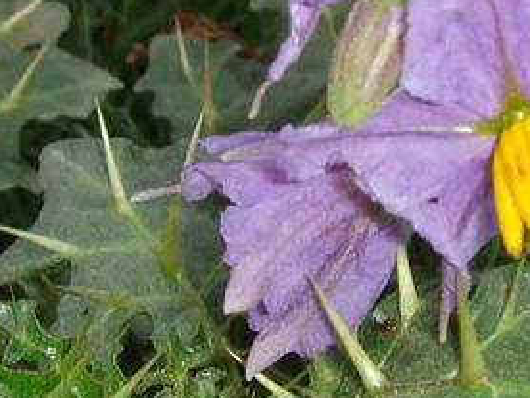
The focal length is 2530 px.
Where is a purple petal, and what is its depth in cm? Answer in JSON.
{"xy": [429, 174], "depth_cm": 16.5}
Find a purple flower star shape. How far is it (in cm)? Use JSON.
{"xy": [521, 102], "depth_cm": 16.6}
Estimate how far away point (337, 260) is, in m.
0.176
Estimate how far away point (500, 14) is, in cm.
15.9
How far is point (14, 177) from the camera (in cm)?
24.5
